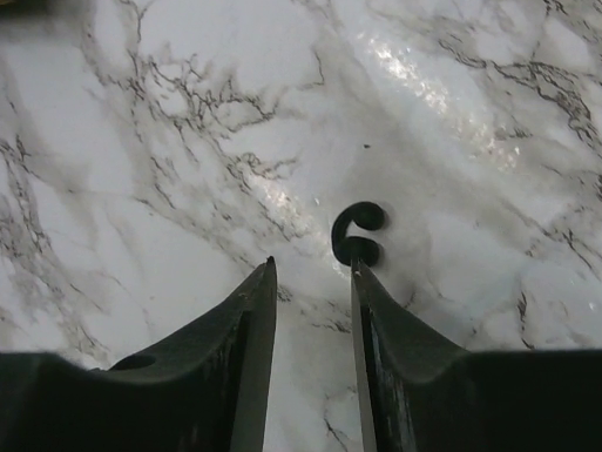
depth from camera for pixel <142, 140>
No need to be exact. ~24 cm
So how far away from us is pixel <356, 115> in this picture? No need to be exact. ~19 cm
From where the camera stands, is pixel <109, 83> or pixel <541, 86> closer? pixel <541, 86>
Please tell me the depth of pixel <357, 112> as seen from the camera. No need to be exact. ~19 cm
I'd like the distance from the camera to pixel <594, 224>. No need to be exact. ~16 cm
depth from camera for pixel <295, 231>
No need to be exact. ~20 cm
